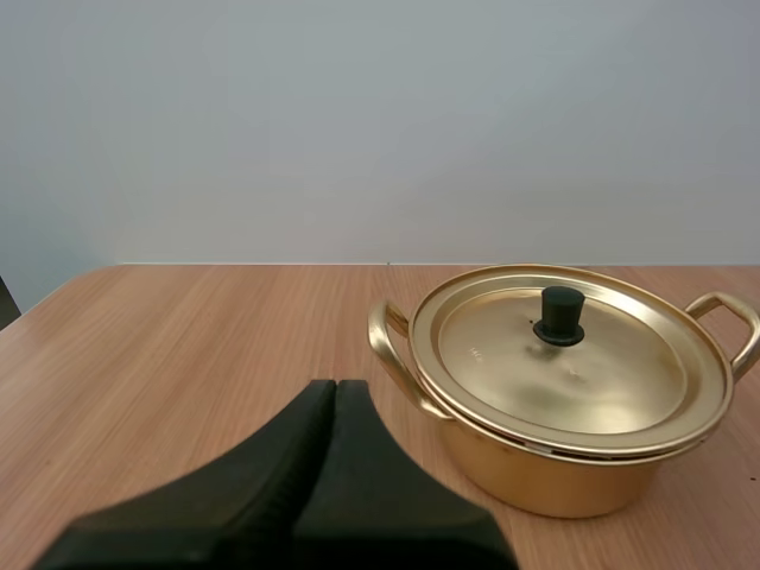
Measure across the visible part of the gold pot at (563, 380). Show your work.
Actual span ≈ 15.9 cm
Opposite edges: (381, 362), (721, 418)
Apparent span = sqrt((721 - 381)^2 + (418 - 362)^2) = 345 px
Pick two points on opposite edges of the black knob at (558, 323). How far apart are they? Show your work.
Actual span ≈ 3.3 cm
Opposite edges: (558, 346), (560, 286)
Apparent span = sqrt((560 - 558)^2 + (346 - 286)^2) = 60 px
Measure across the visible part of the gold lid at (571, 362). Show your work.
Actual span ≈ 16.3 cm
Opposite edges: (414, 317), (725, 406)
Apparent span = sqrt((725 - 414)^2 + (406 - 317)^2) = 323 px
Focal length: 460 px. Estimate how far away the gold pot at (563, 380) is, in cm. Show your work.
Distance from the camera = focal length * actual span / apparent span = 460 * 15.9 / 345 = 21.2 cm
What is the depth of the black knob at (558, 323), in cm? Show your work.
Distance from the camera = focal length * actual span / apparent span = 460 * 3.3 / 60 = 25.3 cm
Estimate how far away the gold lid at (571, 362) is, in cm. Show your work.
Distance from the camera = focal length * actual span / apparent span = 460 * 16.3 / 323 = 23.2 cm
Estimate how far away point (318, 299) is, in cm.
44.2
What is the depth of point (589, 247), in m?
0.49
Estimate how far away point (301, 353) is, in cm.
37.0
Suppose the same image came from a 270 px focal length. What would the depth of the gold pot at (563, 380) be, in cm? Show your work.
Distance from the camera = focal length * actual span / apparent span = 270 * 15.9 / 345 = 12.4 cm
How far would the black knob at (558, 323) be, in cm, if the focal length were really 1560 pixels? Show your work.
Distance from the camera = focal length * actual span / apparent span = 1560 * 3.3 / 60 = 85.8 cm
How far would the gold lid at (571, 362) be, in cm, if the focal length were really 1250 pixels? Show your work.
Distance from the camera = focal length * actual span / apparent span = 1250 * 16.3 / 323 = 63.1 cm
